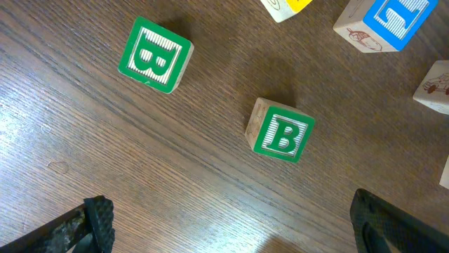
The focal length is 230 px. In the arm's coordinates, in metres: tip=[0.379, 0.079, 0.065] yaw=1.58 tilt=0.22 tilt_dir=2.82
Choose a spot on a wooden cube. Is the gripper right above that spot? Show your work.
Wooden cube: at (287, 10)
Spot straight below the gripper: (216, 148)
Gap right in the image ≈ 0.037 m
Gap up in the image ≈ 0.087 m
Image right, in the arm's axes = (cos(yaw), sin(yaw)) = (cos(1.58), sin(1.58)) = (-0.009, 1.000)
Image up, in the arm's axes = (-sin(yaw), cos(yaw)) = (-1.000, -0.009)
Move = gap right × image right + gap up × image up = 0.037 × (-0.009, 1.000) + 0.087 × (-1.000, -0.009) = (-0.087, 0.036) m
New position = tip + move = (0.379, 0.079) + (-0.087, 0.036) = (0.292, 0.115) m
Length of the move = √((-0.087)² + 0.036²) = 0.094 m
Lined up (within 0.02 m)? 0.094 ≥ 0.02, so no
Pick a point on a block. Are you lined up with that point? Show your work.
Block: at (156, 55)
Spot straight below the gripper: (216, 148)
Gap right in the image ≈ -0.032 m
Gap up in the image ≈ 0.062 m
Image right, in the arm's axes = (cos(yaw), sin(yaw)) = (cos(1.58), sin(1.58)) = (-0.009, 1.000)
Image up, in the arm's axes = (-sin(yaw), cos(yaw)) = (-1.000, -0.009)
Move = gap right × image right + gap up × image up = -0.032 × (-0.009, 1.000) + 0.062 × (-1.000, -0.009) = (-0.062, -0.033) m
New position = tip + move = (0.379, 0.079) + (-0.062, -0.033) = (0.317, 0.046) m
Length of the move = √((-0.062)² + (-0.033)²) = 0.070 m
Lined up (within 0.02 m)? 0.070 ≥ 0.02, so no
